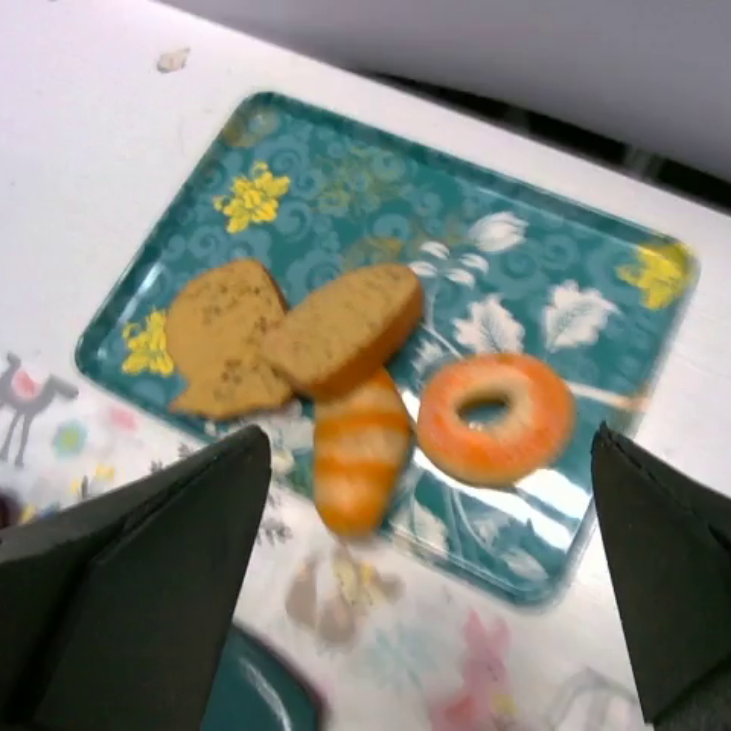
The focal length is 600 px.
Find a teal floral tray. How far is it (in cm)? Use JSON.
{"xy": [300, 189], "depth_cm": 38.4}
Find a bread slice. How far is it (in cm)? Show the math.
Position in the image: (341, 334)
Edge pixels: (288, 379), (412, 271)
Apparent size = sqrt((412 - 288)**2 + (379 - 271)**2) = 164 px
True size ~ 8.8 cm
Distance = focal length * true size / apparent size = 600 * 8.8 / 164 = 32.2 cm
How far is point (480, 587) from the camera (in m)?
0.324
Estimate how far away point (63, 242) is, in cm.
40.0
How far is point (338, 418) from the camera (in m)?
0.310
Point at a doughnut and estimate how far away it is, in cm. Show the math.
Position in the image: (497, 453)
Edge pixels: (418, 420), (573, 420)
Apparent size = 573 - 418 = 155 px
True size ~ 8.2 cm
Distance = focal length * true size / apparent size = 600 * 8.2 / 155 = 31.7 cm
